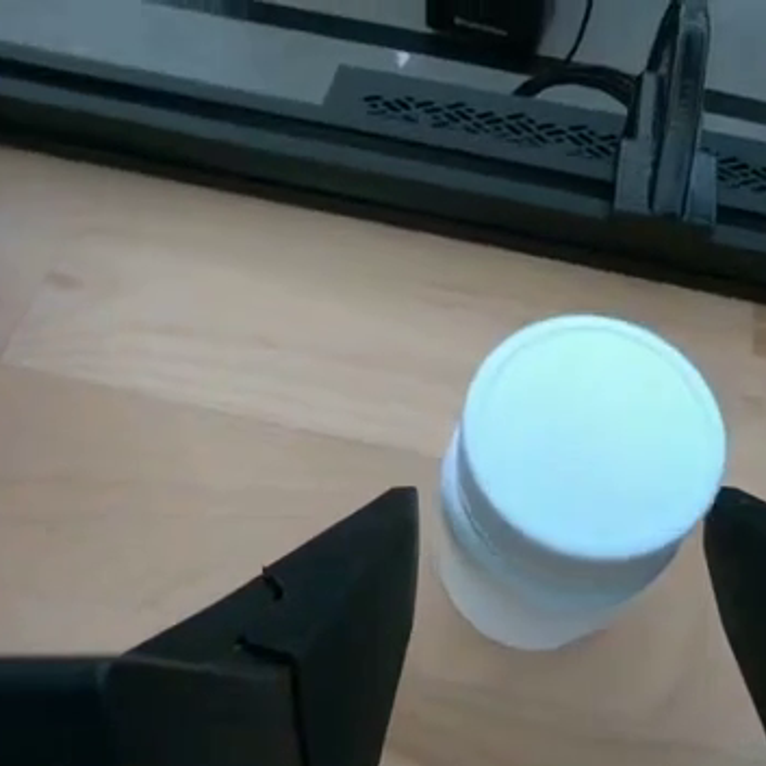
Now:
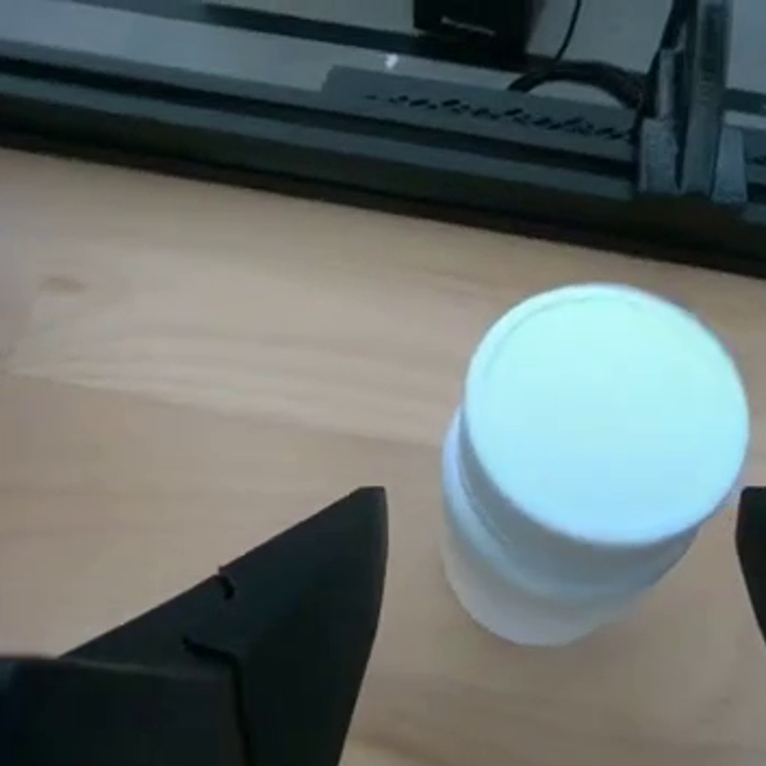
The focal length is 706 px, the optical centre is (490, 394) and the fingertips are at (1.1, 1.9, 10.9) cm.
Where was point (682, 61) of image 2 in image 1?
[663, 83]
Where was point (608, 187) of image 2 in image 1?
[585, 206]
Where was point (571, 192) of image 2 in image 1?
[550, 209]
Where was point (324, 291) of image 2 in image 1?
[317, 297]
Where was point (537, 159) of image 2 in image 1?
[519, 176]
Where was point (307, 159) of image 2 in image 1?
[300, 169]
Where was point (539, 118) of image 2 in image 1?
[542, 123]
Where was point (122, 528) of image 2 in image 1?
[114, 520]
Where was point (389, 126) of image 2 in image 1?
[381, 140]
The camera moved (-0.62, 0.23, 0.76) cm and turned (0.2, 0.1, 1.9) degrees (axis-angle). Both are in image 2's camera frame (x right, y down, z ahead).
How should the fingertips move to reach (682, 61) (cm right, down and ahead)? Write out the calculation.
Same point in image 1: (663, 83)
Lens distortion: small
Corrected for the turn = (663, 83) rotated by (-0.2, -0.1, -1.9) degrees = (651, 81)
Disparity in x = 651 - 682 = -31 px
Pixels from centre = 651 - 490 = 161 px
Depth = (focal length · move right - pixels from centre · move ahead) / disparity = (706 · (-0.62) - 161 · 0.76) / (-31) = (-437.72 - 122.36) / (-31) = -560.08 / (-31) = 18.1 cm
Right of the camera = (x - centre x) · depth / focal length = (682 - 490) · 18.1 / 706 = 4.9 cm
Down from the camera = (y - centre y) · depth / focal length = (61 - 394) · 18.1 / 706 = -8.5 cm
From the fingertips = (right, down, depth) - fingertips = (4.9, -8.5, 18.1) - (1.1, 1.9, 10.9) = (3.8, -10.4, 7.2) cm
Would closing now pinch that exact spot? no
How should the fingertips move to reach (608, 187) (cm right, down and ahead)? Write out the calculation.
Same point in image 1: (585, 206)
Lens distortion: small
Corrected for the turn = (585, 206) rotated by (-0.2, -0.1, -1.9) degrees = (577, 206)
Disparity in x = 577 - 608 = -31 px
Pixels from centre = 577 - 490 = 87 px
Depth = (focal length · move right - pixels from centre · move ahead) / disparity = (706 · (-0.62) - 87 · 0.76) / (-31) = (-437.72 - 66.12) / (-31) = -503.84 / (-31) = 16.3 cm
Right of the camera = (x - centre x) · depth / focal length = (608 - 490) · 16.3 / 706 = 2.7 cm
Down from the camera = (y - centre y) · depth / focal length = (187 - 394) · 16.3 / 706 = -4.8 cm
From the fingertips = (right, down, depth) - fingertips = (2.7, -4.8, 16.3) - (1.1, 1.9, 10.9) = (1.6, -6.7, 5.4) cm
Would closing now pinch that exact spot? no
